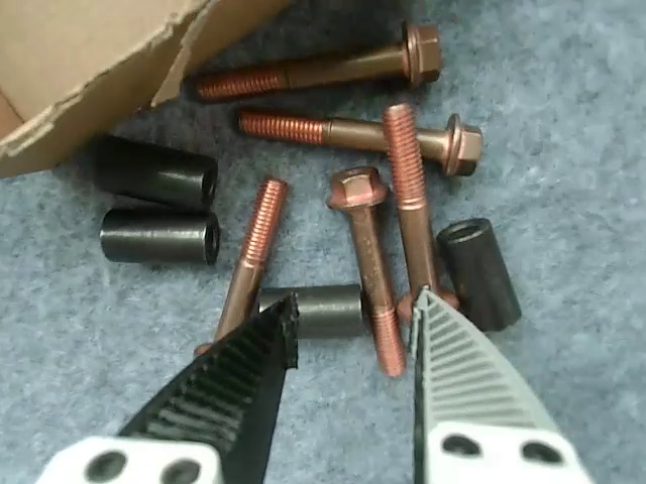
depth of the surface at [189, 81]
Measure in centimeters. About 15.1 centimeters from the camera.
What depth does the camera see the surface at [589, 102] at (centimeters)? Maybe 14.5 centimeters.
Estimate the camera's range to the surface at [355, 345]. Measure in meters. I'd say 0.168 meters.
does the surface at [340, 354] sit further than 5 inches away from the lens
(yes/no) Yes.
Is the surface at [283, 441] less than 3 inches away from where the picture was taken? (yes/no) No.
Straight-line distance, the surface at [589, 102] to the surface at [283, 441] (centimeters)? Close to 16.2 centimeters.
